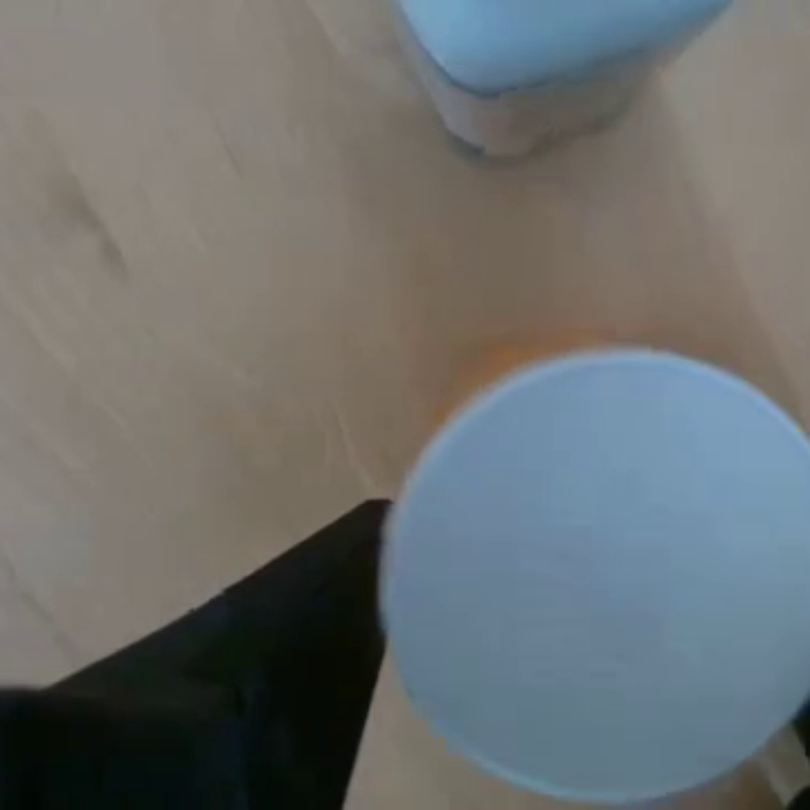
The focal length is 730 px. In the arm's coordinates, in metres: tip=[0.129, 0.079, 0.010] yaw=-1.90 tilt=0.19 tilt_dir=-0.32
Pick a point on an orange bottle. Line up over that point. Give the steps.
Orange bottle: at (619, 572)
Going straight down, the gripper lands at: (585, 522)
Offset right in the image ≈ 0.001 m
Offset up in the image ≈ 0.008 m, after correcting for the viewing angle (in raw pixels, the point is below the landing spot)
Image right, in the arm's axes = (cos(yaw), sin(yaw)) = (cos(-1.90), sin(-1.90)) = (-0.323, -0.946)
Image up, in the arm's axes = (-sin(yaw), cos(yaw)) = (0.946, -0.323)
Move = offset right × image right + offset up × image up = 0.001 × (-0.323, -0.946) + 0.008 × (0.946, -0.323) = (0.007, -0.004) m
Goal = tip + move = (0.129, 0.079) + (0.007, -0.004) = (0.136, 0.075) m
Distance to move = √(0.007² + (-0.004)²) = 0.008 m
Lined up before moving (within 0.02 m)? 0.008 < 0.02, so yes
